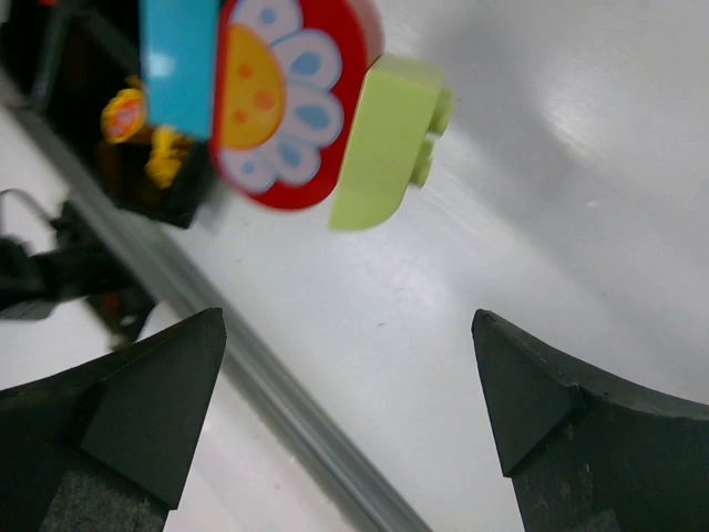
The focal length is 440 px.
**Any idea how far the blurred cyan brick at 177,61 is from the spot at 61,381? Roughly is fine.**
0.08 meters

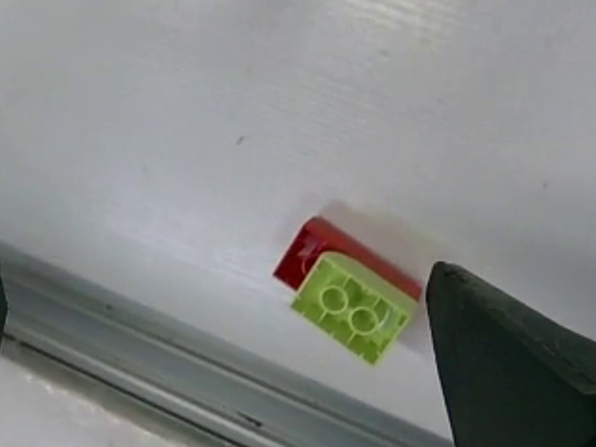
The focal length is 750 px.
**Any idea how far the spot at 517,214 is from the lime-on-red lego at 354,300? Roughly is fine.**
0.08 meters

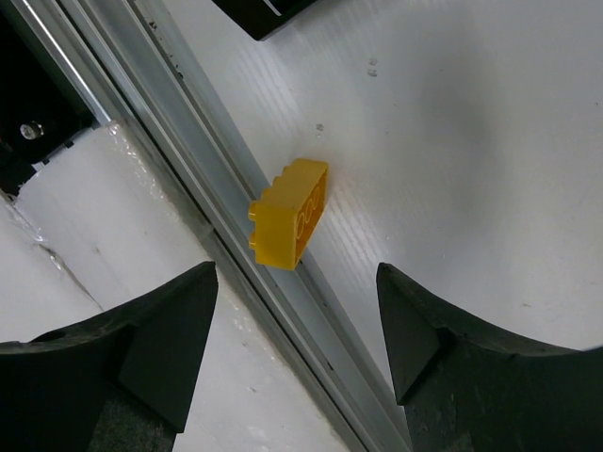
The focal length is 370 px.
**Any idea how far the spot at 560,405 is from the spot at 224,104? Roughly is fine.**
0.20 meters

